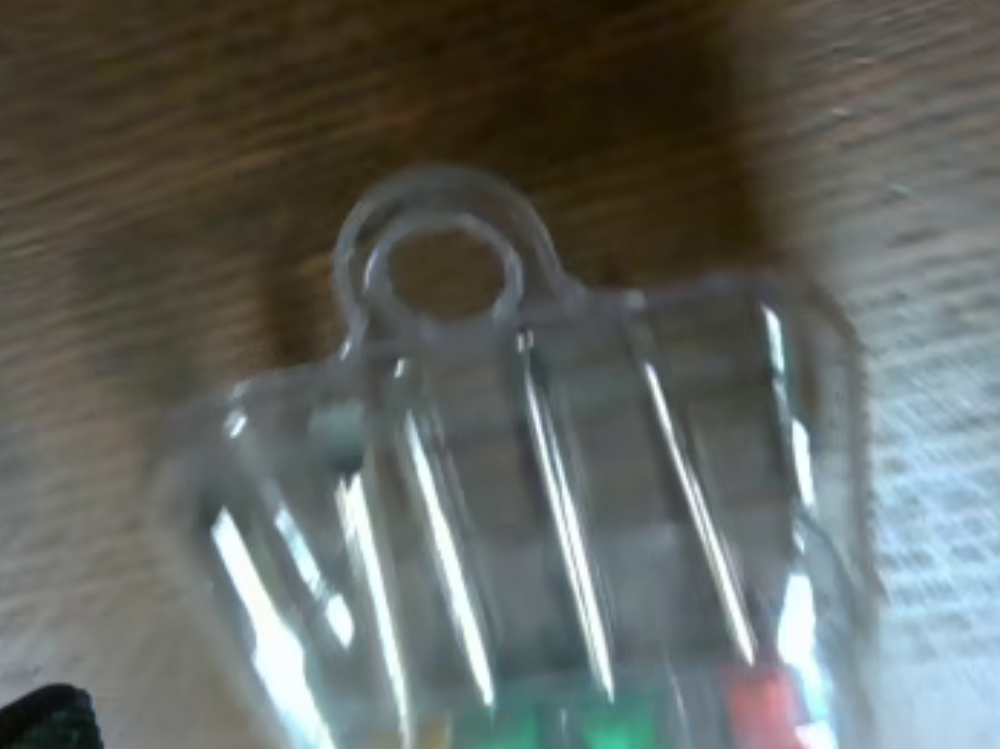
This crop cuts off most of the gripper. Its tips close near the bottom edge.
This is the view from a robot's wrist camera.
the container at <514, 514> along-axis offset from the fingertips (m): 0.030
